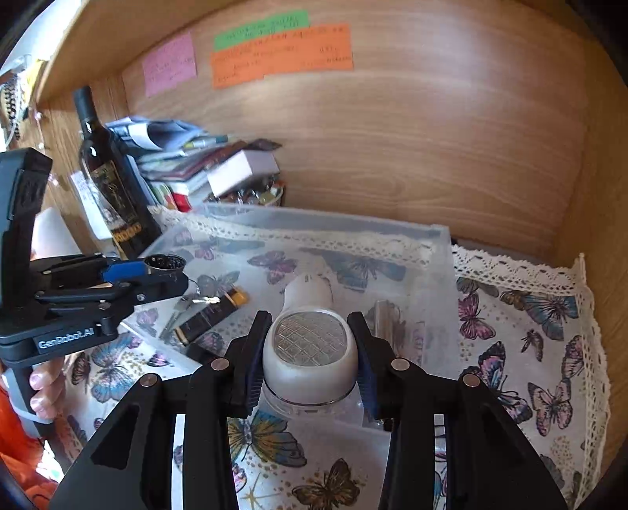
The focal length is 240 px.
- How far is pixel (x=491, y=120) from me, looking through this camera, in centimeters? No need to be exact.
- 18 centimeters.
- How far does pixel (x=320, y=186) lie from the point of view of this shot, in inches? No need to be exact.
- 13 inches.
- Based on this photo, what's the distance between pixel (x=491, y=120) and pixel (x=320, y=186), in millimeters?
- 249 millimeters.
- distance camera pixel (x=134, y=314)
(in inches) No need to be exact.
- 9 inches.
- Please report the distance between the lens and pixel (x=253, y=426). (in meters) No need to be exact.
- 0.14 meters.
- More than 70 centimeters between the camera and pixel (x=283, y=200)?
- Nope.
